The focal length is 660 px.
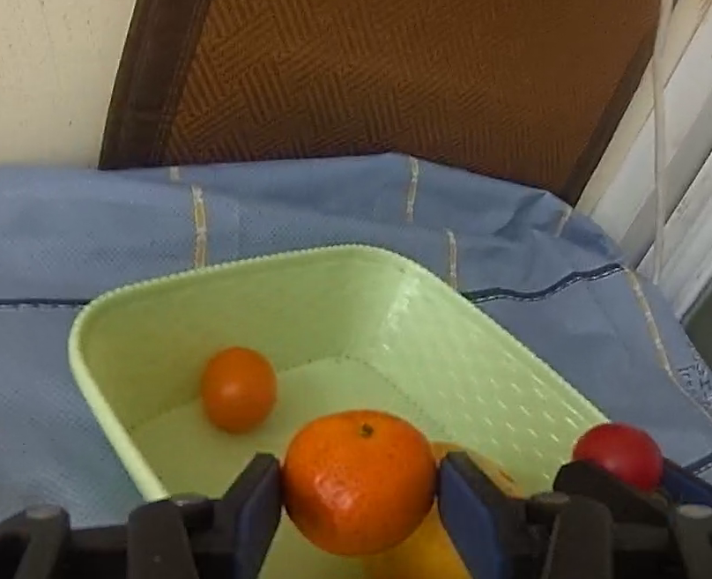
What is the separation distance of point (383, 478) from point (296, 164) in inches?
10.86

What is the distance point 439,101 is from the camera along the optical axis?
0.406 m

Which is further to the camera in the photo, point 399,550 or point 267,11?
point 267,11

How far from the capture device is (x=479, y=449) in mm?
282

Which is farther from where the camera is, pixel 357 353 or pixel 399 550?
pixel 357 353

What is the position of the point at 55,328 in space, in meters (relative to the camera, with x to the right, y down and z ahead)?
(-0.129, 0.016, 0.261)

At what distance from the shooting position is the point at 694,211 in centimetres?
50.3

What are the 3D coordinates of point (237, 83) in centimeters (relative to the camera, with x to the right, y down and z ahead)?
(-6.4, -11.2, 34.1)

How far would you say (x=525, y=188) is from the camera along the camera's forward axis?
488mm

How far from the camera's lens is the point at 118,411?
21.8 centimetres

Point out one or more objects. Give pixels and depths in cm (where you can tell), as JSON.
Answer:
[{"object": "light green basket", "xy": [443, 319], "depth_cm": 29.2}, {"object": "mandarin", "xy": [359, 479], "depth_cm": 13.9}, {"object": "yellow fruit", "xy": [443, 570]}, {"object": "tomato", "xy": [619, 456], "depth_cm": 18.8}]

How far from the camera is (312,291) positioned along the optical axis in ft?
0.925

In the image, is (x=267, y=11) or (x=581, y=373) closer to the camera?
(x=267, y=11)

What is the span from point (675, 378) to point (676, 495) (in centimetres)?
25.6

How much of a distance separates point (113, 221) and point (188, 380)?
0.110m

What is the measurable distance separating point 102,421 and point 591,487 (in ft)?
0.462

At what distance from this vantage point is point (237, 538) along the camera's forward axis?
0.335 ft

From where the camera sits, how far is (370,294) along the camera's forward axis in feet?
0.983
